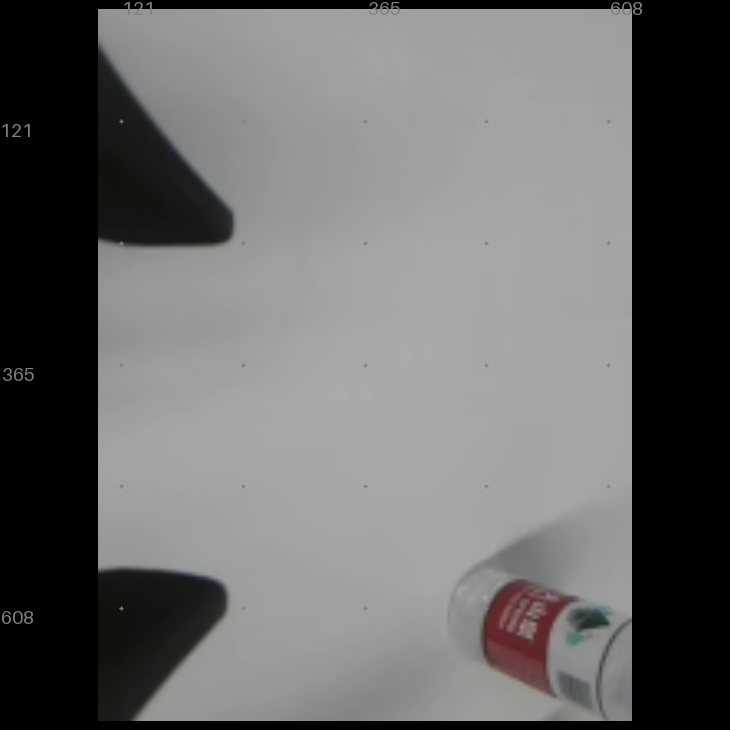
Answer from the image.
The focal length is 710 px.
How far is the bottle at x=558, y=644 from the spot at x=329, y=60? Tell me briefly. ~34.9 centimetres
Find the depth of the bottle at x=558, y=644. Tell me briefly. About 39.6 centimetres from the camera.
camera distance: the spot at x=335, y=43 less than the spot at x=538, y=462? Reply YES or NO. YES
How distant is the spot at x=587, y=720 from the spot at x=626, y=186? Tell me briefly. Approximately 43.5 centimetres.
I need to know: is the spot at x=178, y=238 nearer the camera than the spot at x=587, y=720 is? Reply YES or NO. YES
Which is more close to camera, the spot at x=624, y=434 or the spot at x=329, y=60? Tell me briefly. The spot at x=329, y=60 is nearer.
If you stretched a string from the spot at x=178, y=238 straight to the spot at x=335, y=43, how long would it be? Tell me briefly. ~33.1 centimetres
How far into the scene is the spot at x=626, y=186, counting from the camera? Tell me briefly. I'd say 58.8 centimetres.
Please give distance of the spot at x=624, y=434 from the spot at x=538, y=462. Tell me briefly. It comes to 11.4 centimetres.
